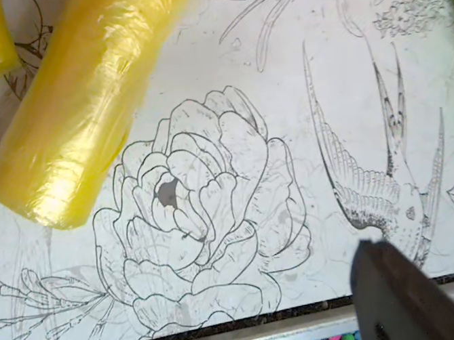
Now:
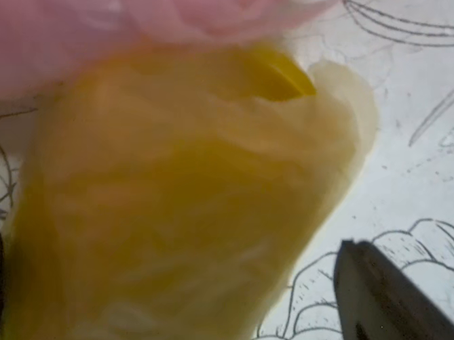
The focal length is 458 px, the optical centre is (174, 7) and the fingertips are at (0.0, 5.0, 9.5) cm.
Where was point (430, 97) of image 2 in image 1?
[225, 22]
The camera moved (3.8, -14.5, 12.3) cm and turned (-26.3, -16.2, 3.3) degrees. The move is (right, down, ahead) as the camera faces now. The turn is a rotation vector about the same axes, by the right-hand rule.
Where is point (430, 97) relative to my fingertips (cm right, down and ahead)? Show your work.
Match in image 1: (225, 22)
Lens distortion: small
With the camera's turn undone = (225, 22) rotated by (26.3, 16.2, -3.3) degrees = (374, -219)
Shift in y = -219 - 97 = -316 px
Pixels from centre = -219 - 7 = -226 px
Depth = (focal length * move down - pixels from centre * move ahead) / shift = (458 * (-14.5) - (-226) * 12.3) / (-316) = (-6641 - (-2779.8)) / (-316) = -3861.2 / (-316) = 12.2 cm
Right of the camera = (x - centre x) * depth / focal length = (430 - 174) * 12.2 / 458 = 6.8 cm
Down from the camera = (y - centre y) * depth / focal length = (97 - 7) * 12.2 / 458 = 2.4 cm
From the fingertips = (right, down, depth) - fingertips = (6.8, 2.4, 12.2) - (0.0, 5.0, 9.5) = (6.8, -2.6, 2.7) cm
Between the fingers? no
